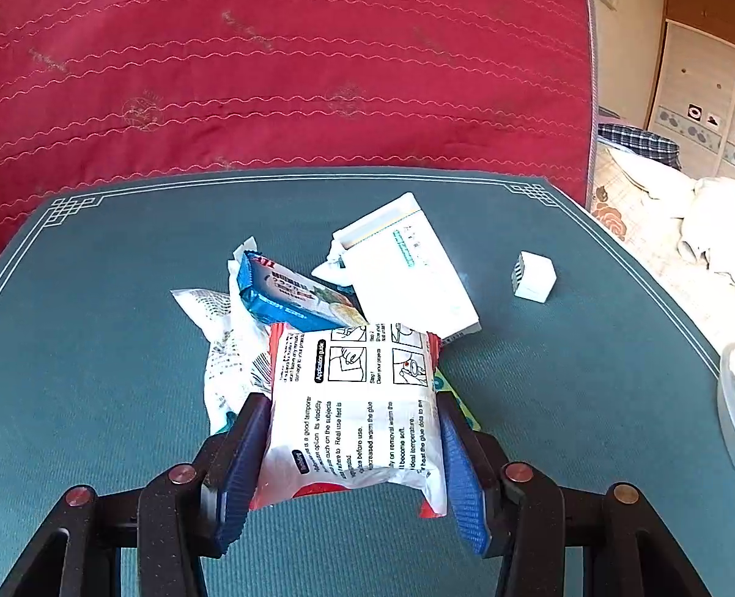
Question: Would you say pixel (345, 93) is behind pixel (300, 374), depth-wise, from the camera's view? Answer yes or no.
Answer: Yes

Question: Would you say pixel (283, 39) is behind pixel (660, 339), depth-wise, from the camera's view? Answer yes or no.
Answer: Yes

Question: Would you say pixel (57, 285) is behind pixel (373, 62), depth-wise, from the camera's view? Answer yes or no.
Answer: No

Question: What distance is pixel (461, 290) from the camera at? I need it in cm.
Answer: 22.1 centimeters

